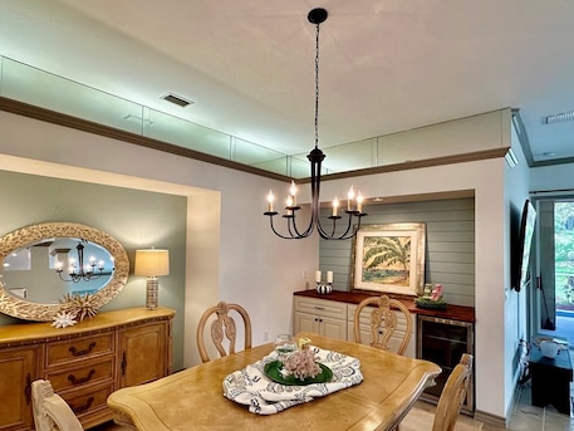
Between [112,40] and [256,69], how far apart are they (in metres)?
1.08

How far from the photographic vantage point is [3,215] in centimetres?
257

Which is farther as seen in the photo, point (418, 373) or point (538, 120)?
point (538, 120)

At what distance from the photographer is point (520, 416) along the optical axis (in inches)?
129

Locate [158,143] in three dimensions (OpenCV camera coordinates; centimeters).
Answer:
(-128, -70, 315)

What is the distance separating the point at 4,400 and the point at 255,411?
200 centimetres

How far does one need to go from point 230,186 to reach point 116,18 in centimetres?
204

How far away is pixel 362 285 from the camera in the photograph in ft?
15.4

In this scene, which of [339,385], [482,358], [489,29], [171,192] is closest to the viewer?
[339,385]

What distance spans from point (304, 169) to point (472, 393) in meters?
3.33

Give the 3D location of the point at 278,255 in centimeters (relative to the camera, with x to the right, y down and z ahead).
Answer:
(-15, 58, 448)

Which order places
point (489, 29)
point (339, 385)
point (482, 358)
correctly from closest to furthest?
point (339, 385) → point (489, 29) → point (482, 358)

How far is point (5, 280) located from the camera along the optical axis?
250 cm

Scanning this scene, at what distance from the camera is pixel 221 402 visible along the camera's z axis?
5.22 feet

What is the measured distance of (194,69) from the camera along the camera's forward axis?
8.76 feet

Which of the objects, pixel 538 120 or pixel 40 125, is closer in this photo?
pixel 40 125

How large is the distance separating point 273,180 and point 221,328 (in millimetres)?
2447

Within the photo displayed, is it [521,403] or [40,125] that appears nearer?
[40,125]

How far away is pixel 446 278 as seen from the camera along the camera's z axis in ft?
13.4

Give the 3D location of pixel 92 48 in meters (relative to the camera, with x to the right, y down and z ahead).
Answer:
(-1.45, -1.23, 2.36)

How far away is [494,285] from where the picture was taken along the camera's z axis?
3.18 meters

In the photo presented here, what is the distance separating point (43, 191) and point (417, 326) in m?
3.98

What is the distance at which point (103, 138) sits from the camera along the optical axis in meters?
2.76
